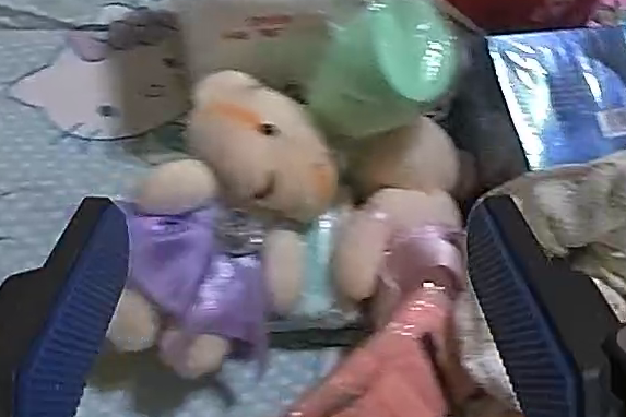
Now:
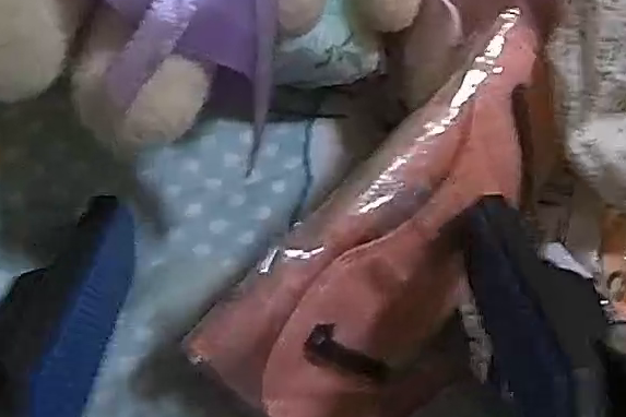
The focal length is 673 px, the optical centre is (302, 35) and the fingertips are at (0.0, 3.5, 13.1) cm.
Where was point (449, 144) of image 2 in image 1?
[369, 370]
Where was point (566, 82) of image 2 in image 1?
[463, 327]
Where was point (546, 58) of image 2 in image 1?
[452, 312]
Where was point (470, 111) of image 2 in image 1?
[384, 352]
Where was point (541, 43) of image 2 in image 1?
[450, 303]
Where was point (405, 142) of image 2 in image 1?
[346, 368]
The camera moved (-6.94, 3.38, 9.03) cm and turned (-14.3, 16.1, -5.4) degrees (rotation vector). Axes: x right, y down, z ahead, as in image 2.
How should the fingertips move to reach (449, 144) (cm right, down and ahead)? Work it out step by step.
Match in image 1: (369, 370)
Lens distortion: noticeable, but triangulation still works here
Without the rotation = (369, 370) rotated by (14.3, -16.1, 5.4) degrees = (158, 179)
Shift in x = 158 − 449 = -291 px
Pixels from centre = 158 − 302 = -144 px
Depth = (focal length × move right − pixels from centre × move ahead) ÷ shift = (673 × (-6.94) − (-144) × 9.03) ÷ (-291) = (-4670.62 − (-1300.32)) ÷ (-291) = -3370.3 ÷ (-291) = 11.6 cm
Right of the camera = (x − centre x) × depth ÷ focal length = (449 − 302) × 11.6 ÷ 673 = 2.5 cm
Down from the camera = (y − centre y) × depth ÷ focal length = (144 − 35) × 11.6 ÷ 673 = 1.9 cm
From the fingertips = (right, down, depth) − fingertips = (2.5, 1.9, 11.6) − (0.0, 3.5, 13.1) = (2.5, -1.6, -1.5) cm
Is that point where the fingertips would close? no
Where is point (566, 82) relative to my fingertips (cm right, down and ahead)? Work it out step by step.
Match in image 1: (463, 327)
Lens distortion: noticeable, but triangulation still works here
Without the rotation = (463, 327) rotated by (14.3, -16.1, 5.4) degrees = (248, 143)
Shift in x = 248 − 566 = -318 px
Pixels from centre = 248 − 302 = -54 px
Depth = (focal length × move right − pixels from centre × move ahead) ÷ shift = (673 × (-6.94) − (-54) × 9.03) ÷ (-318) = (-4670.62 − (-487.62)) ÷ (-318) = -4183 ÷ (-318) = 13.2 cm
Right of the camera ≈ 5.4 cm
Down from the camera ≈ 1.0 cm
From the fingertips = (right, down, depth) − fingertips = (5.4, 1.0, 13.2) − (0.0, 3.5, 13.1) = (5.4, -2.5, 0.1) cm
Is that point where the fingertips would close? no
